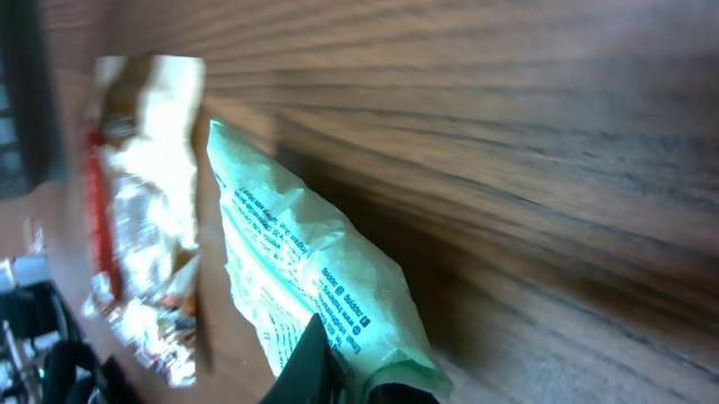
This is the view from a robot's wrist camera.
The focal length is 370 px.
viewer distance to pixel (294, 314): 103 mm
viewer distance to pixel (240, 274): 126 mm
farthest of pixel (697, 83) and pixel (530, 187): pixel (530, 187)
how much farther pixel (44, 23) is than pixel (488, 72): 299 mm
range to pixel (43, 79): 409 mm
